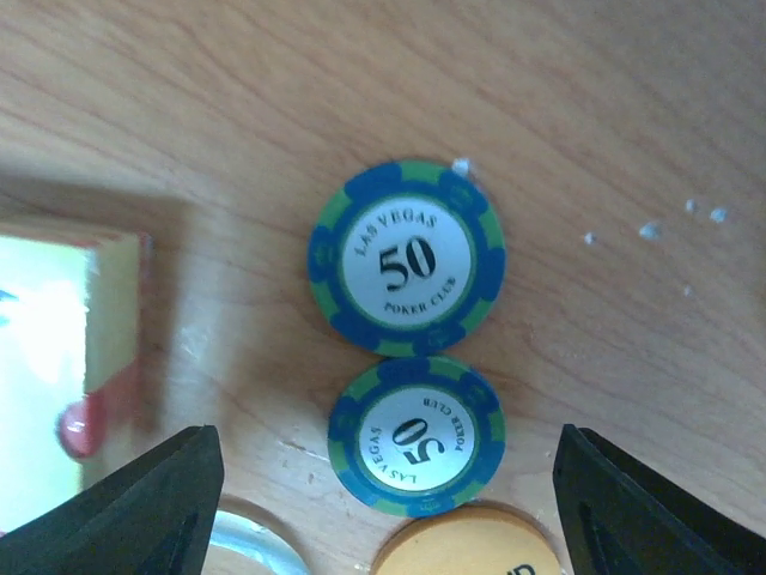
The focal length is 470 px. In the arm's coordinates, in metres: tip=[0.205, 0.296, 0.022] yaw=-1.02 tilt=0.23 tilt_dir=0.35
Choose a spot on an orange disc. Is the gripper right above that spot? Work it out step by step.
Orange disc: at (467, 550)
Going straight down, the gripper lands at: (387, 432)
Error right in the picture ≈ 0.019 m
Error up in the picture ≈ -0.032 m
Picture right, in the arm's axes = (cos(yaw), sin(yaw)) = (cos(-1.02), sin(-1.02)) = (0.523, -0.852)
Picture up, in the arm's axes = (-sin(yaw), cos(yaw)) = (0.852, 0.523)
Move = error right × picture right + error up × picture up = 0.019 × (0.523, -0.852) + (-0.032) × (0.852, 0.523) = (-0.017, -0.033) m
New position = tip + move = (0.205, 0.296) + (-0.017, -0.033) = (0.188, 0.263) m
Distance to move = √((-0.017)² + (-0.033)²) = 0.037 m
Lined up (within 0.02 m)? 0.037 ≥ 0.02, so no
